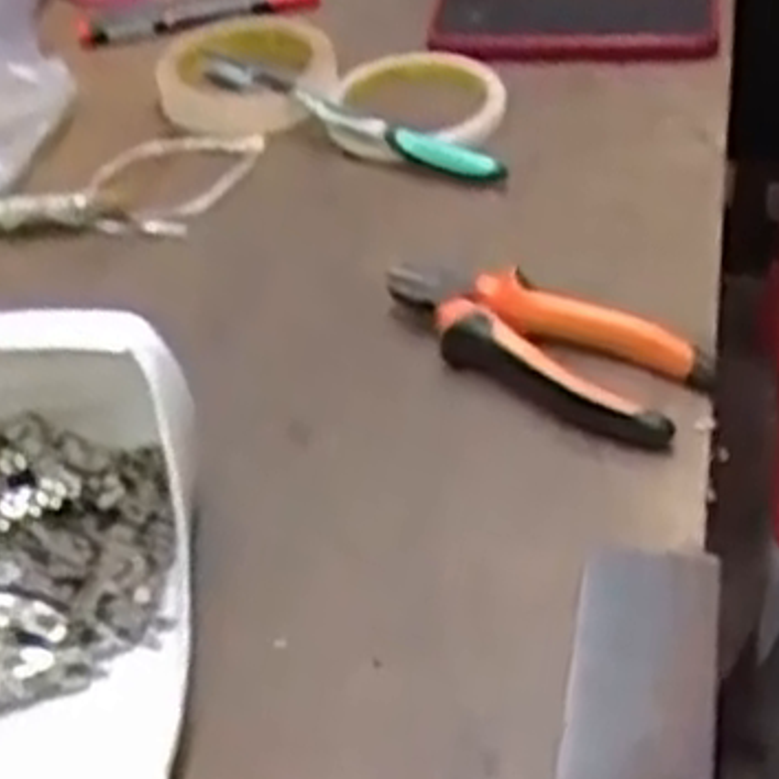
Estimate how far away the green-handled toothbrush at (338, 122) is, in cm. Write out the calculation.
Opposite edges: (204, 65), (504, 179)
Actual size across the line of sight ~ 16.8 cm
Size in pixels = sqrt((504 - 204)**2 + (179 - 65)**2) = 321 px
Focal length ~ 1500 px
Distance from the camera = focal length * actual size / size in pixels = 1500 * 16.8 / 321 = 78.5 cm
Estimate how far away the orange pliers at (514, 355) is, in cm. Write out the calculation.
Opposite edges: (393, 268), (699, 390)
Actual size across the line of sight ~ 14.0 cm
Size in pixels = sqrt((699 - 393)**2 + (390 - 268)**2) = 329 px
Distance from the camera = focal length * actual size / size in pixels = 1500 * 14.0 / 329 = 63.8 cm
